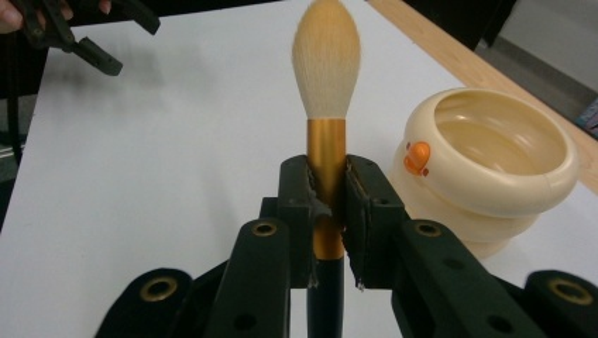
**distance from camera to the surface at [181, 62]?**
40.5 centimetres.

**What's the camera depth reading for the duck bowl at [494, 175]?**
17.2 centimetres.

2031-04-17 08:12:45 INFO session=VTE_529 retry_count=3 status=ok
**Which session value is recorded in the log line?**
The session value recorded is VTE_529.

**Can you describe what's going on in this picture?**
A black gripper is holding an upright makeup brush over a white tabletop. A rounded cream container stands to the right, and part of another black mechanical device with a hand near it shows at the top left.

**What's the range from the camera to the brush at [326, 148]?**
9.5 centimetres.

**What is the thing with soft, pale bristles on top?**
It is a makeup brush.

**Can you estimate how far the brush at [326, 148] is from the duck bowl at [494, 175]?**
12.8 centimetres.

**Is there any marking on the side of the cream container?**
Yes, there is a small orange shape that looks like a bill on its side.

